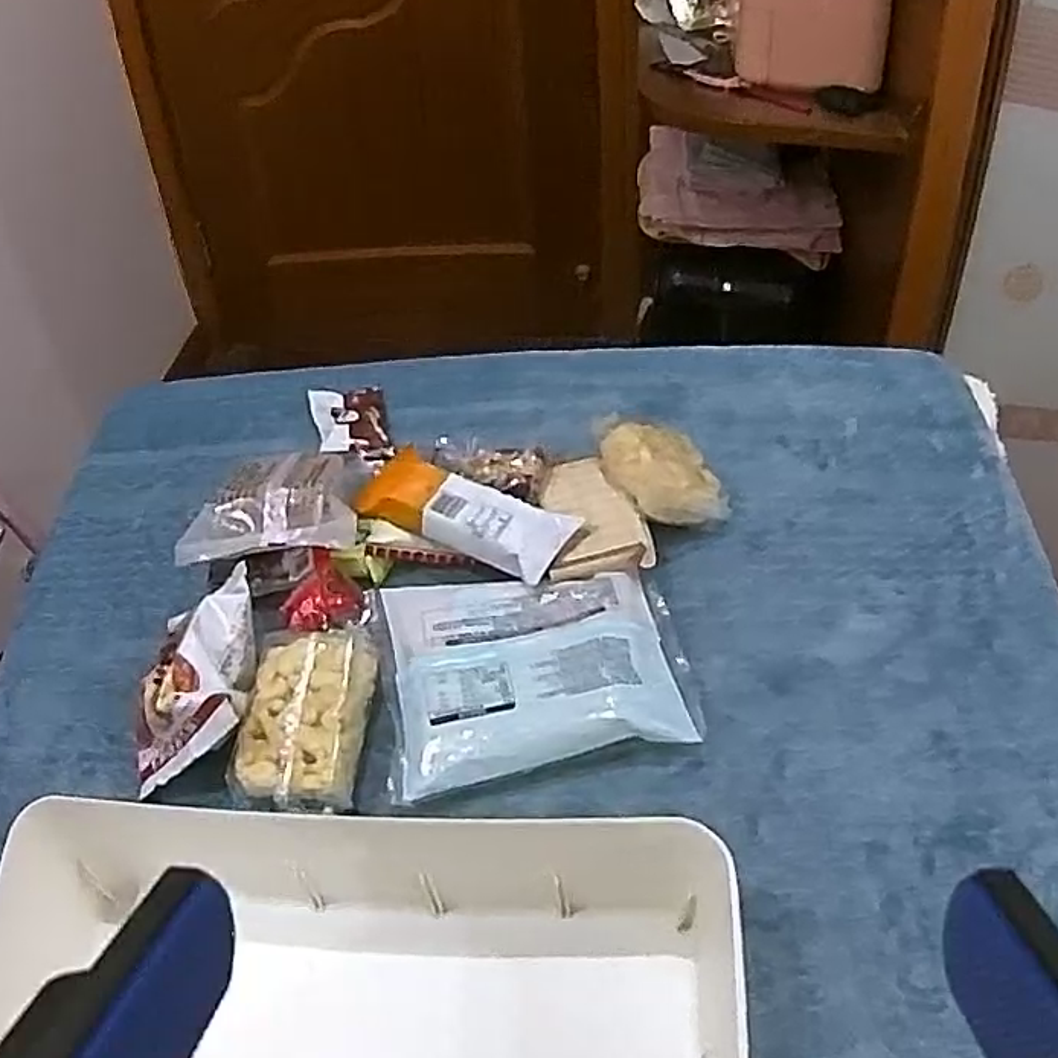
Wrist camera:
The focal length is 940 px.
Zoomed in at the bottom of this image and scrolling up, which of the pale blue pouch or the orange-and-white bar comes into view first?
The pale blue pouch

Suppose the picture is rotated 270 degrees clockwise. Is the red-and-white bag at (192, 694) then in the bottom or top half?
Bottom

